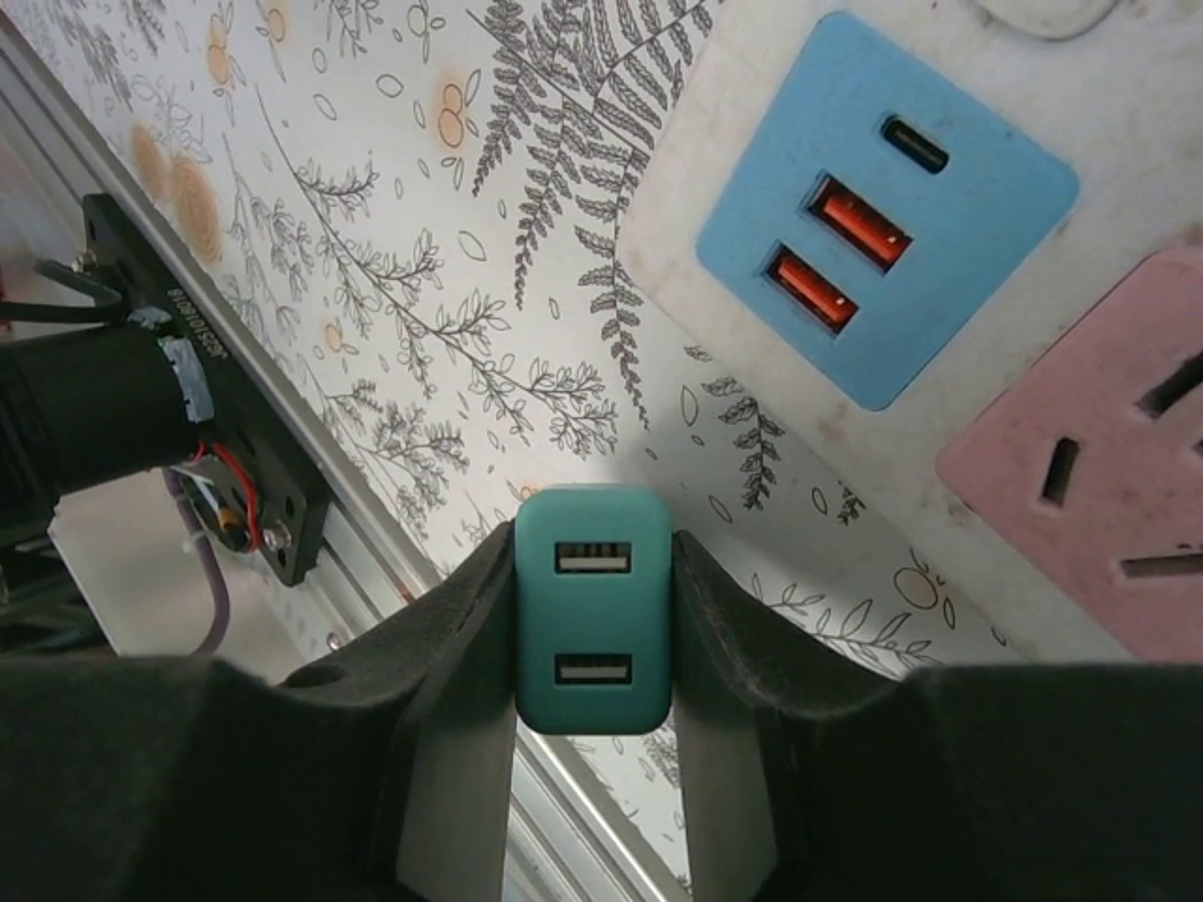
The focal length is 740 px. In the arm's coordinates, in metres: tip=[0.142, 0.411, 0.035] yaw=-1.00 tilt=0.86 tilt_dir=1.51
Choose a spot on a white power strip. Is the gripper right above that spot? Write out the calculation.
White power strip: pixel (1109, 94)
Going straight down, the gripper lands at: (664, 506)
Gap right in the image ~ 0.073 m
Gap up in the image ~ 0.079 m
Image right, in the arm's axes = (cos(yaw), sin(yaw)) = (cos(-1.00), sin(-1.00)) = (0.540, -0.841)
Image up, in the arm's axes = (-sin(yaw), cos(yaw)) = (0.841, 0.540)
Move = gap right * image right + gap up * image up = 0.073 * (0.540, -0.841) + 0.079 * (0.841, 0.540) = (0.106, -0.019) m
Goal = tip + move = (0.142, 0.411) + (0.106, -0.019) = (0.248, 0.392) m
Length of the move = sqrt(0.106**2 + (-0.019)**2) = 0.108 m
Lined up (within 0.02 m)? 0.108 >= 0.02, so no
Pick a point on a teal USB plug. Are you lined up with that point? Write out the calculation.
Teal USB plug: pixel (591, 544)
Going straight down, the gripper lands at: (664, 506)
Gap right in the image ~ 0.016 m (measured parallel to the ground, though from here the point appears left of the landing spot)
Gap up in the image ~ 0.014 m (measured parallel to the ground, though from here the point appears below the landing spot)
Image right, in the arm's axes = (cos(yaw), sin(yaw)) = (cos(-1.00), sin(-1.00)) = (0.540, -0.841)
Image up, in the arm's axes = (-sin(yaw), cos(yaw)) = (0.841, 0.540)
Move = gap right * image right + gap up * image up = 0.016 * (0.540, -0.841) + 0.014 * (0.841, 0.540) = (0.020, -0.006) m
Goal = tip + move = (0.142, 0.411) + (0.020, -0.006) = (0.162, 0.405) m
Length of the move = sqrt(0.020**2 + (-0.006)**2) = 0.021 m
Lined up (within 0.02 m)? 0.021 >= 0.02, so no
